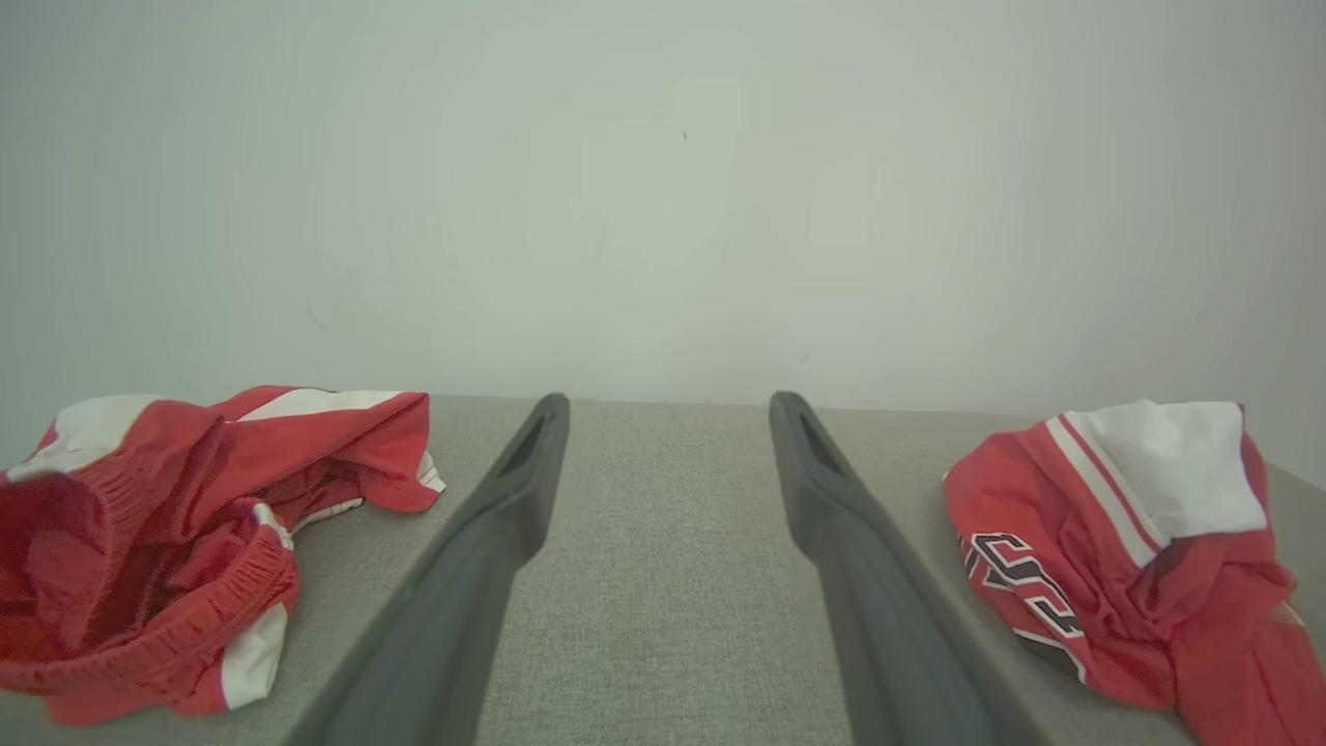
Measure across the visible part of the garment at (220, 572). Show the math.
Real size ≈ 12.9 cm
Endpoints: (210, 408), (230, 709)
Size in the image = sqrt((230 - 210)^2 + (709 - 408)^2) = 302 px
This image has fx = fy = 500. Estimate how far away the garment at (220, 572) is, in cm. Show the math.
Distance = focal length * real size / size in the image = 500 * 12.9 / 302 = 21.4 cm
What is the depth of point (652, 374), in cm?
62.5
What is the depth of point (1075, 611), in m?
0.233
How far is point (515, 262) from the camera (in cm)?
55.5
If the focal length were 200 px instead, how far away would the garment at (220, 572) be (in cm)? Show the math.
Distance = focal length * real size / size in the image = 200 * 12.9 / 302 = 8.5 cm
